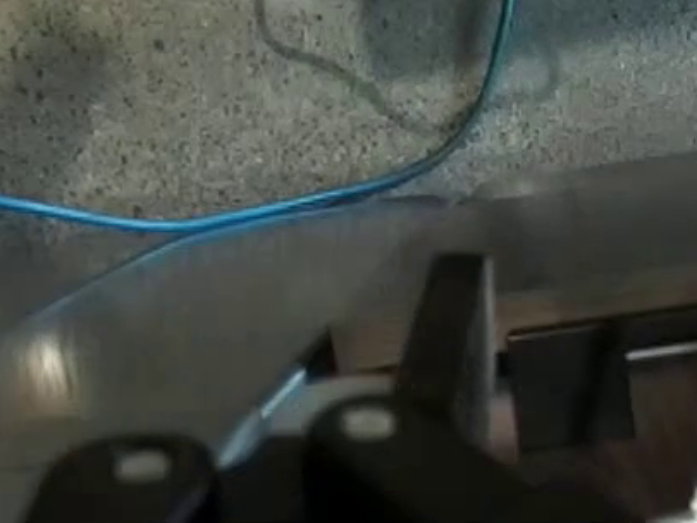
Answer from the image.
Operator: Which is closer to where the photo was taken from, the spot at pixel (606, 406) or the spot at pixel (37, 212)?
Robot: The spot at pixel (606, 406).
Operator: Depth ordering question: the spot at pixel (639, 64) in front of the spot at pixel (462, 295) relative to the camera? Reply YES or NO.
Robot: NO.
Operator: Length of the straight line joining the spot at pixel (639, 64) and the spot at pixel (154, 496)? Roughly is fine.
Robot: About 97 centimeters.
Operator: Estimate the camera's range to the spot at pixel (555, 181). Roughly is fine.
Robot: About 104 centimeters.
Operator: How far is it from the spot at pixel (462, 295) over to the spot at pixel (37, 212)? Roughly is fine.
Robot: About 106 centimeters.
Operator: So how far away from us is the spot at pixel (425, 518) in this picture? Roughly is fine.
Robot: About 10 centimeters.
